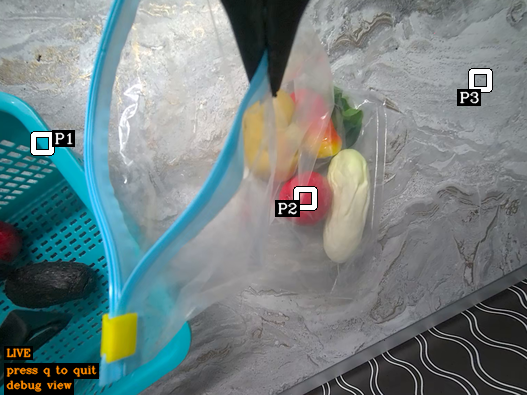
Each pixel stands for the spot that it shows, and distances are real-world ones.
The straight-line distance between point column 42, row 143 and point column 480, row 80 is 19 in.
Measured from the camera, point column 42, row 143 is 7 in away.
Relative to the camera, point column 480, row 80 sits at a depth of 12 in.
